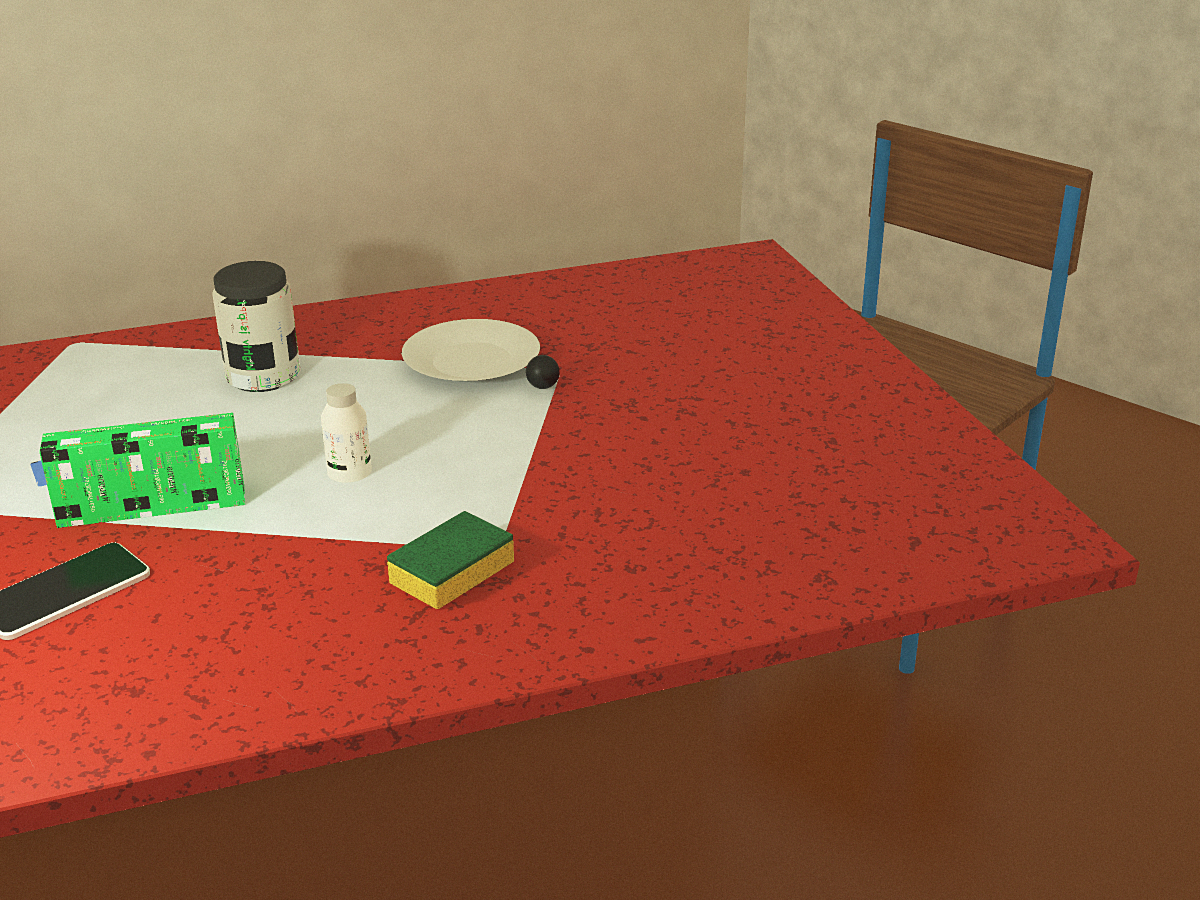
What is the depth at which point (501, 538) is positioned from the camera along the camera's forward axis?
1.40 meters

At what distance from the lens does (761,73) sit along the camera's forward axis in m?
3.94

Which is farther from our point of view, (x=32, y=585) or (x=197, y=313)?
(x=197, y=313)

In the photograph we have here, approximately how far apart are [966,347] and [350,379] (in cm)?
144.7

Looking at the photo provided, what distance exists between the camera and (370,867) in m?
2.29

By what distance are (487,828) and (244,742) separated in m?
1.22

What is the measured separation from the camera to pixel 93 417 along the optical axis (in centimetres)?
167.7

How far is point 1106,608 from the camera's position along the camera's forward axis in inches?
112.22

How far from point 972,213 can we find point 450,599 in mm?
1646

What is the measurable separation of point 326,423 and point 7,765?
0.48m

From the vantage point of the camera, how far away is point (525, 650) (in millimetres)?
1305

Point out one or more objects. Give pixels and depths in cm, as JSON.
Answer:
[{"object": "bottle", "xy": [345, 435], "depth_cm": 152.3}, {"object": "jar", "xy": [256, 326], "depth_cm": 167.8}]

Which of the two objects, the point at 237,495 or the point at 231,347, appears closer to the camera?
the point at 237,495

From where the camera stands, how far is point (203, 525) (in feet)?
4.86

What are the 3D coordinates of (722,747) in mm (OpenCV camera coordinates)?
(209, 508, 2518)

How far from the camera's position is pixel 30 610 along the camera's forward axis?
1.35 m

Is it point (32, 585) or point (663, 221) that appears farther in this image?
point (663, 221)

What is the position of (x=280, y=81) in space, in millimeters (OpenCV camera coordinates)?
(-419, -483, 1931)
